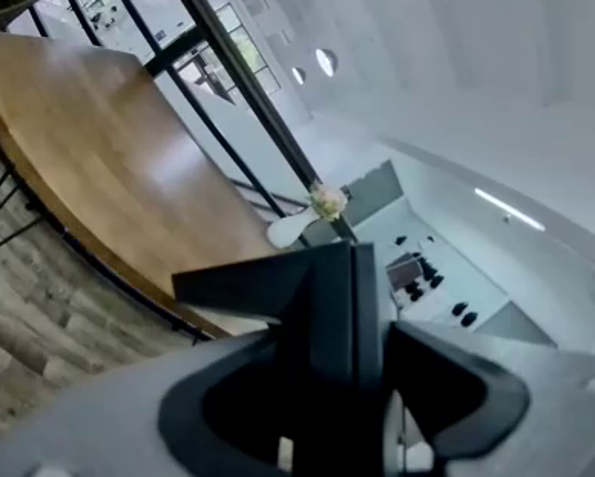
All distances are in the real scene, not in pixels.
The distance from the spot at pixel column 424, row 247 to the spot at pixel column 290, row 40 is 266 inches.
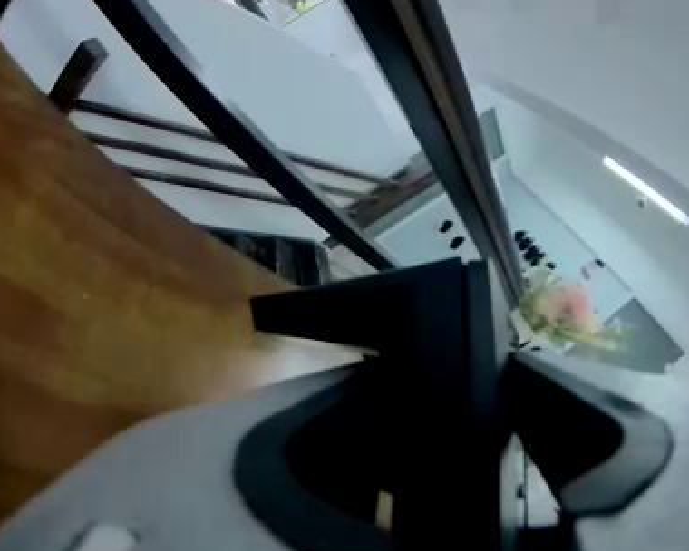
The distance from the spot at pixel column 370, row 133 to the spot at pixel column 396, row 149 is 15 inches.
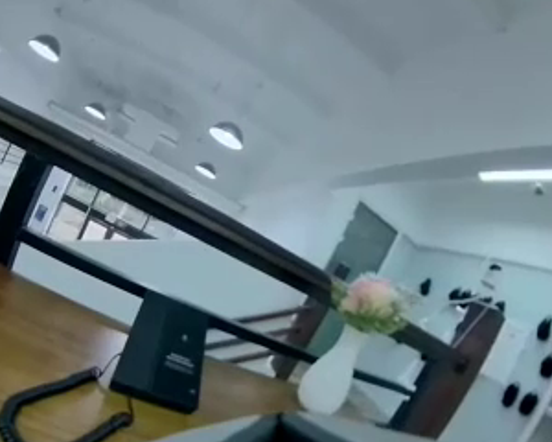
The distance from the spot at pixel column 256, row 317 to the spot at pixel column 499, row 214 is 145 inches.
